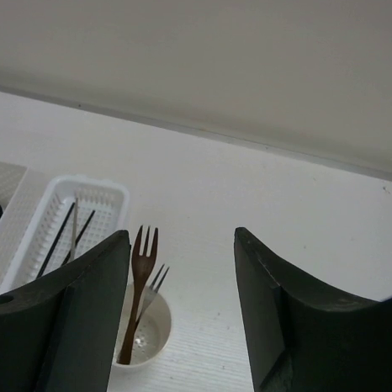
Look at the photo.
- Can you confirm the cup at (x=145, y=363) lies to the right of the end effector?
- nope
